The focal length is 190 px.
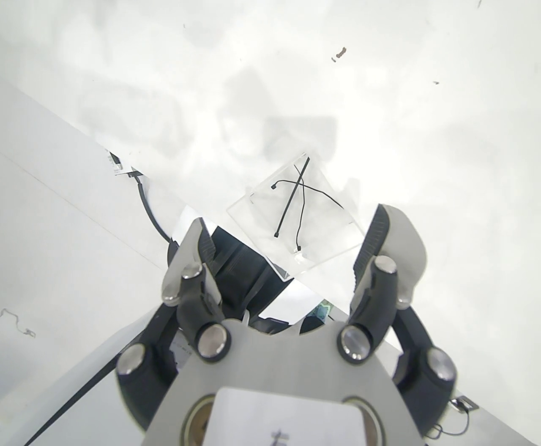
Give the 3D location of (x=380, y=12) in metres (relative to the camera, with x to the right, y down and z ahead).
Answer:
(0.068, -0.143, 0.138)

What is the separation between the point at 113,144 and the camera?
0.737 feet

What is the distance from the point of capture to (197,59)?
0.175 m

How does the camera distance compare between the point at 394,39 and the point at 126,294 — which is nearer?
the point at 394,39

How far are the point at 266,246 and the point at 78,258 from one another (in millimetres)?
2000

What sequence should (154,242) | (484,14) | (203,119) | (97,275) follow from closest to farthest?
1. (484,14)
2. (203,119)
3. (154,242)
4. (97,275)

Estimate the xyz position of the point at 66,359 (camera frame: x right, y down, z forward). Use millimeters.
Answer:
(-2222, 1521, 1877)

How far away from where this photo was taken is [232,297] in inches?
24.06

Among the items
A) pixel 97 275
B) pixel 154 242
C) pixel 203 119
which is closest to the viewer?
pixel 203 119

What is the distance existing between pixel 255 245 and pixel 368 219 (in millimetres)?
133

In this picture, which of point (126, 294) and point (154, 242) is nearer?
point (154, 242)

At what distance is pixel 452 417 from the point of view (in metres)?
1.137

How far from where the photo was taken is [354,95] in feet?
0.520

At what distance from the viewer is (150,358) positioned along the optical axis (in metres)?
0.064

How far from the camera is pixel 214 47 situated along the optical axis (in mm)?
169

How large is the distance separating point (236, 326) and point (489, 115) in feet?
0.720

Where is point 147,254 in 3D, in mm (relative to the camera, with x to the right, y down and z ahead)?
(-939, 306, 1264)

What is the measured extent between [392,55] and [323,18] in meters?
0.060

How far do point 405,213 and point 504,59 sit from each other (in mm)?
127

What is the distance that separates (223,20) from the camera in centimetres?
16.0

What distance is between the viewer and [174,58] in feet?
0.588

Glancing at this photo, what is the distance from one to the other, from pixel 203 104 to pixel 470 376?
43.8 cm

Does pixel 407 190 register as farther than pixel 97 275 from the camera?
No
